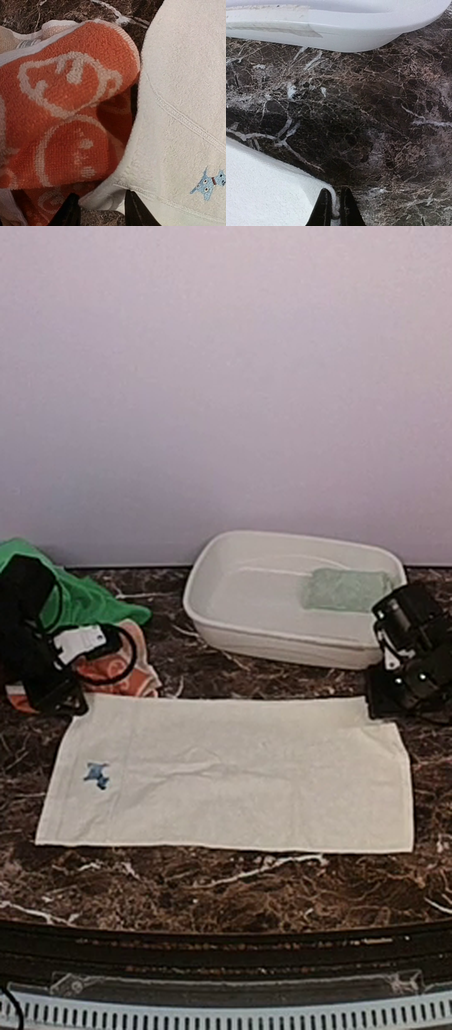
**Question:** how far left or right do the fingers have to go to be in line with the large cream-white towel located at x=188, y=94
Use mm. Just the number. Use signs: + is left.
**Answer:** -74

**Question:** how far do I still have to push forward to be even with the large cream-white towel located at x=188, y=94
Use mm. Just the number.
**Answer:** 59

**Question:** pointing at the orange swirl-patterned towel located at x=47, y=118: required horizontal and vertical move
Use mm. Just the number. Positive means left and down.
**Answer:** 24, -58

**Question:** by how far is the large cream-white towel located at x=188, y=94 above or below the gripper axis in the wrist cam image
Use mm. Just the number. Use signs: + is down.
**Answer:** -51

